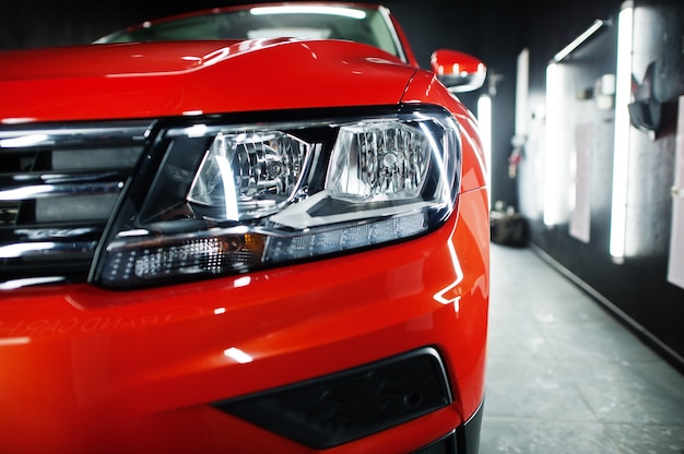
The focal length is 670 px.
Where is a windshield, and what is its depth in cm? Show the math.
Location: (271, 25)
Edge pixels: (98, 40), (389, 25)
Span in pixels = sqrt((389 - 98)^2 + (40 - 25)^2) = 291 px
Real span: about 104.0 cm
Distance = focal length * real span / span in pixels = 670 * 104.0 / 291 = 239.5 cm
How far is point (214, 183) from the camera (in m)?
1.193
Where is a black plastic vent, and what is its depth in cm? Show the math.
Location: (350, 401)
Edge pixels: (216, 407), (446, 381)
Span in pixels = sqrt((446 - 216)^2 + (407 - 381)^2) = 231 px
Real span: about 41.5 cm
Distance = focal length * real span / span in pixels = 670 * 41.5 / 231 = 120.4 cm
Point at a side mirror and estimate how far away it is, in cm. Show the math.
Location: (458, 70)
Edge pixels: (431, 58), (483, 81)
Span in pixels = sqrt((483 - 431)^2 + (81 - 58)^2) = 57 px
Real span: about 18.5 cm
Distance = focal length * real span / span in pixels = 670 * 18.5 / 57 = 217.5 cm
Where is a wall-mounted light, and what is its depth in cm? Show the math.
Location: (553, 144)
Edge pixels: (551, 225), (555, 63)
Span in pixels = sqrt((555 - 551)^2 + (225 - 63)^2) = 162 px
Real span: about 115.8 cm
Distance = focal length * real span / span in pixels = 670 * 115.8 / 162 = 478.9 cm
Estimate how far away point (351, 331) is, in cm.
116.2
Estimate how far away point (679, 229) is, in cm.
262.4
